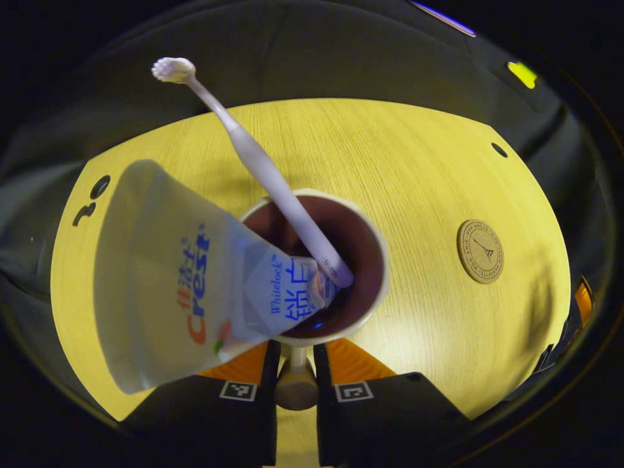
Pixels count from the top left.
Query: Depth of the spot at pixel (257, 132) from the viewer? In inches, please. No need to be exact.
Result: ~9 in.
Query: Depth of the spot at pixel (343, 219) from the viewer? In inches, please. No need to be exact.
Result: ~4 in.
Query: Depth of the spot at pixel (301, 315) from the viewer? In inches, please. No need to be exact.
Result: ~3 in.
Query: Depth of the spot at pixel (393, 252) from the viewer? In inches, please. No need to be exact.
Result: ~7 in.
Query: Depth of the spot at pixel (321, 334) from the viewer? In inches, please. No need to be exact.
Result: ~3 in.
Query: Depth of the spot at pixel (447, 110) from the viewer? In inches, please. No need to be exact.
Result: ~12 in.
